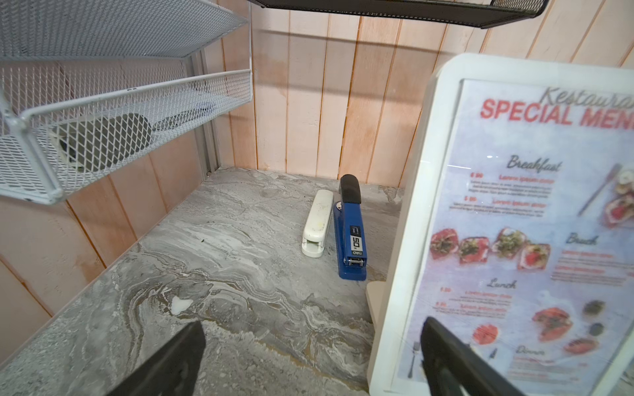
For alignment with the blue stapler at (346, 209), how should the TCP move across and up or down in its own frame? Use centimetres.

Right 4.7 cm, down 5.3 cm.

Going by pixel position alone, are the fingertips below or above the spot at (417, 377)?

Above.

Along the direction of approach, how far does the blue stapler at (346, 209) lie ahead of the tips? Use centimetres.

19.6 cm.

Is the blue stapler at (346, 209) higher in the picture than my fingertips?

Yes.

